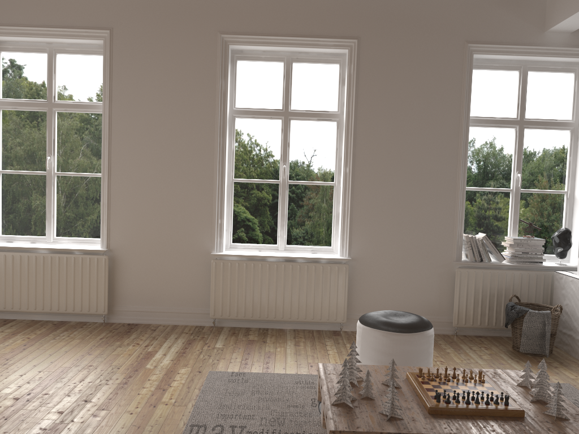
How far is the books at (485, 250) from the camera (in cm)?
457.3
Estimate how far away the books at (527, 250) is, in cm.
457.7
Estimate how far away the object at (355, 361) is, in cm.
255.2
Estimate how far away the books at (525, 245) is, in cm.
458.8
